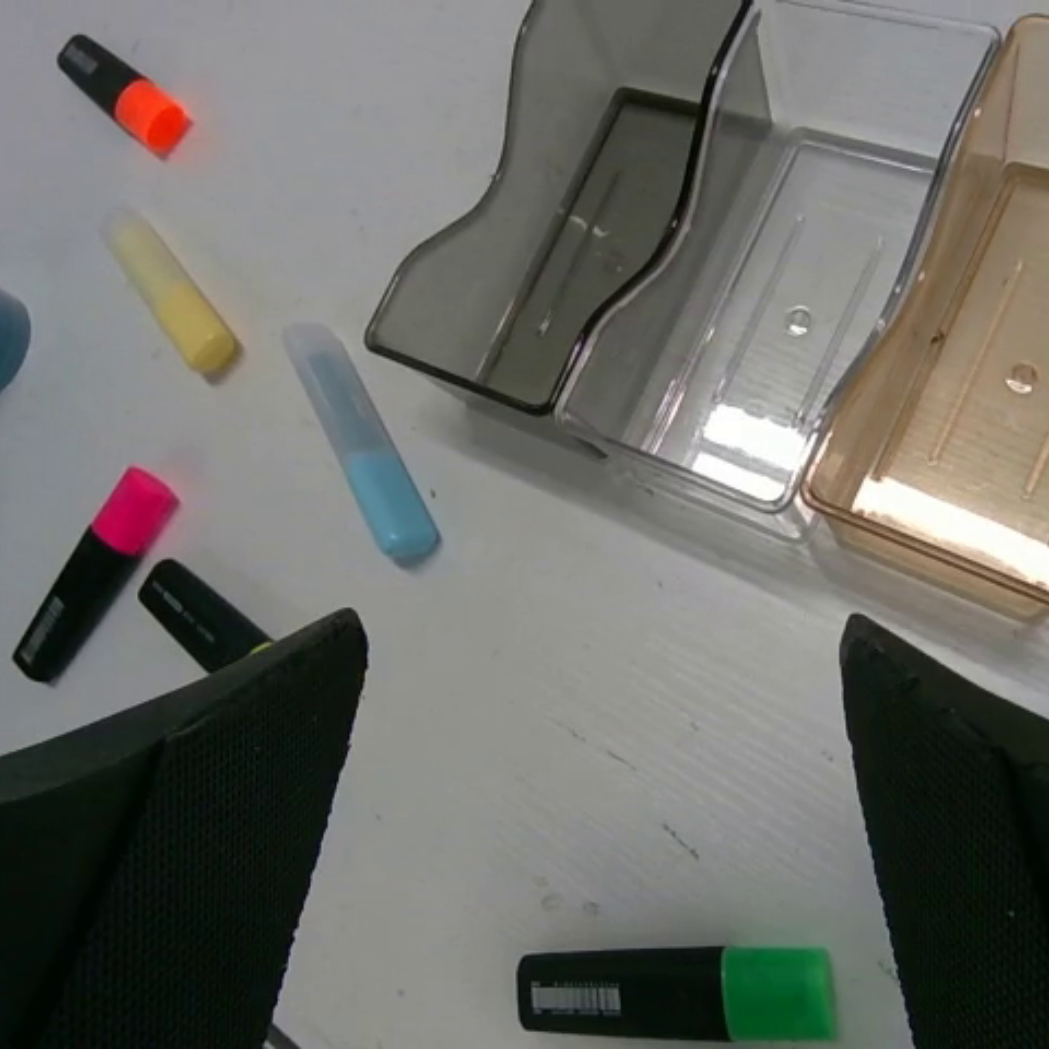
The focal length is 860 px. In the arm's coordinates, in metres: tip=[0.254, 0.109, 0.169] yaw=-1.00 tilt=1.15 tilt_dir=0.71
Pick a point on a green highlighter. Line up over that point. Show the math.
Green highlighter: pixel (676, 993)
Spot straight below the gripper: (756, 691)
Offset right in the image ≈ -0.026 m
Offset up in the image ≈ -0.094 m
Image right, in the arm's axes = (cos(yaw), sin(yaw)) = (cos(-1.00), sin(-1.00)) = (0.540, -0.841)
Image up, in the arm's axes = (-sin(yaw), cos(yaw)) = (0.841, 0.540)
Move = offset right × image right + offset up × image up = -0.026 × (0.540, -0.841) + (-0.094) × (0.841, 0.540) = (-0.093, -0.029) m
New position = tip + move = (0.254, 0.109) + (-0.093, -0.029) = (0.161, 0.080) m
Distance to move = √((-0.093)² + (-0.029)²) = 0.097 m
Lined up to begin with (within 0.02 m)? 0.097 ≥ 0.02, so no
